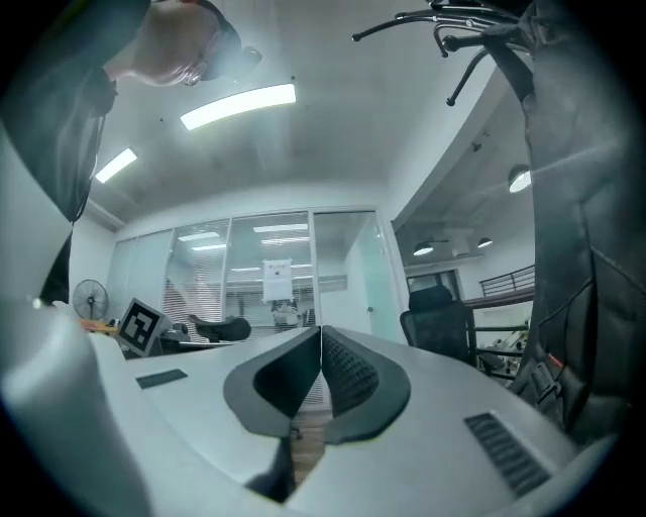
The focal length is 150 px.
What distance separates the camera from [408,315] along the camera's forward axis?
3.520ft

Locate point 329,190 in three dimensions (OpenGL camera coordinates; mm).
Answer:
(85, 863, -2024)

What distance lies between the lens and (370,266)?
2051 millimetres

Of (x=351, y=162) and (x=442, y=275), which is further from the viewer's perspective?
(x=442, y=275)

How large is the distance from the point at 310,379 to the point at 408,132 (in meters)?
2.126

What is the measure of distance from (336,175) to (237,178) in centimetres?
150.7

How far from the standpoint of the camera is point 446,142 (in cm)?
89.1

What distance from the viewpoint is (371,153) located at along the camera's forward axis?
201.5 cm

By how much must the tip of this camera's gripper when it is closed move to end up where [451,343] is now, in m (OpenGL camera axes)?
(0.890, -0.576, -0.667)

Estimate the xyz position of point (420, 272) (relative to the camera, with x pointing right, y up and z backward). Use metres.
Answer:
(3.190, -0.641, -4.515)

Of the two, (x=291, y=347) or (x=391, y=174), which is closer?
(x=291, y=347)

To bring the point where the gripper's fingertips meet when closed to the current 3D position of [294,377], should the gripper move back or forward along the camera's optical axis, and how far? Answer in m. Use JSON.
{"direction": "back", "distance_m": 0.034}

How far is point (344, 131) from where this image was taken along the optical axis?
1761 mm

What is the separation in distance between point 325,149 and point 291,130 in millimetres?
536

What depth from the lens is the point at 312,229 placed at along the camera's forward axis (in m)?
1.821

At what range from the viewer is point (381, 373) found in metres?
0.053

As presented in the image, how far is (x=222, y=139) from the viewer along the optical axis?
1560 millimetres

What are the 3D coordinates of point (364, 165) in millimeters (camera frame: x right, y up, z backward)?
(639, 1351, -2125)

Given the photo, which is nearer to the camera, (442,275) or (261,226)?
(261,226)

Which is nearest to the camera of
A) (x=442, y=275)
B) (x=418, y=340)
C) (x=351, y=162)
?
(x=418, y=340)

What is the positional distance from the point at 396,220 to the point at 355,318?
1512 millimetres

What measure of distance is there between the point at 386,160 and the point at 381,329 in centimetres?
234.6

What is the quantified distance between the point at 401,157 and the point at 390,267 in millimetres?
1345

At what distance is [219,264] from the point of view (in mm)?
1640

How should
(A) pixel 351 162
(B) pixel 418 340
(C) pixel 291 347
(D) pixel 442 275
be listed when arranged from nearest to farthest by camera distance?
(C) pixel 291 347 → (B) pixel 418 340 → (A) pixel 351 162 → (D) pixel 442 275

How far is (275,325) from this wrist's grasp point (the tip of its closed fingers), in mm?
1625

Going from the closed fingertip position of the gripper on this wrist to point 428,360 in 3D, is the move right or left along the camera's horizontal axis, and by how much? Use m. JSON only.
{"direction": "right", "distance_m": 0.056}
